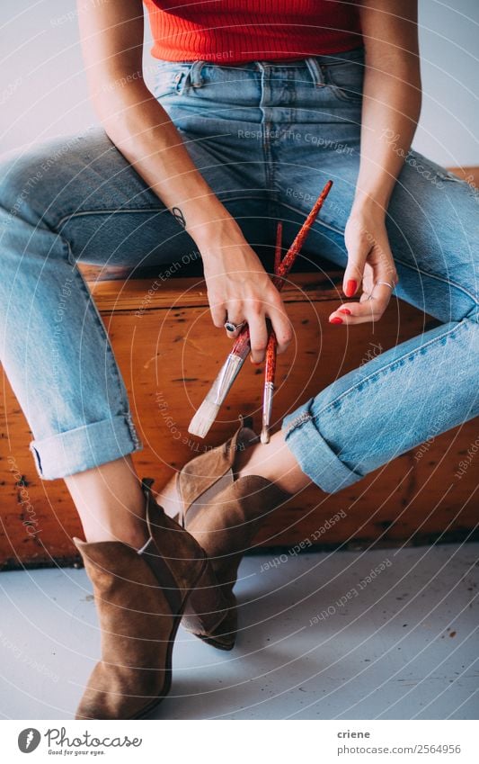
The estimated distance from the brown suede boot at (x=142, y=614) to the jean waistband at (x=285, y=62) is 65 centimetres.
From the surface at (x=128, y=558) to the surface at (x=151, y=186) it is 41 centimetres.
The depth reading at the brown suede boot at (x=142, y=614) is 102 centimetres.
